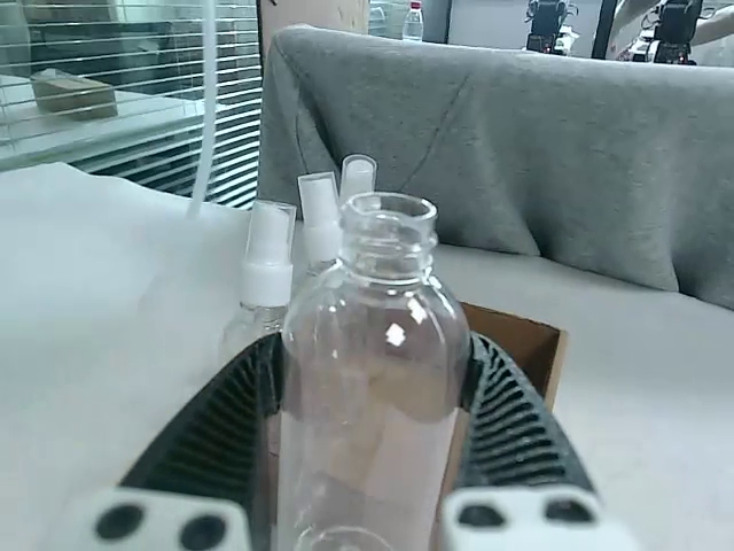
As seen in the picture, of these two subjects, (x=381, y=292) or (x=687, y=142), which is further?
(x=687, y=142)

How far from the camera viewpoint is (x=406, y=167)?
0.47 m

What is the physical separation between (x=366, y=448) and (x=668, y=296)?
0.43m

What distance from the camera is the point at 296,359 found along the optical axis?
4.78 inches

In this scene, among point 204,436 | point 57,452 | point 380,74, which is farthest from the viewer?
point 380,74

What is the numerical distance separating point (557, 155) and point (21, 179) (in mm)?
632

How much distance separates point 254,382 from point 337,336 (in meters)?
0.02

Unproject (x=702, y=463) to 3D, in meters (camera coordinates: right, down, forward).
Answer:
(0.191, 0.110, 0.304)

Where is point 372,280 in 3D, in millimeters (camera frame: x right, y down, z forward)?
(-1, 1, 116)

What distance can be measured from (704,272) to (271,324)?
37.3cm

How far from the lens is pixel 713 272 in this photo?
0.42 metres

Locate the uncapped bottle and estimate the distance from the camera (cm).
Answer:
(373, 392), 11.8 cm

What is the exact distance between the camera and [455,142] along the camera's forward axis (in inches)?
16.79

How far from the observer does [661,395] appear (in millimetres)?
357

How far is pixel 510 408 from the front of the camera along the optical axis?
103 millimetres

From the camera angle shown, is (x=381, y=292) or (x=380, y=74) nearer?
(x=381, y=292)

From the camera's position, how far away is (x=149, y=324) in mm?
407

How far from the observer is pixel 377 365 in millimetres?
116
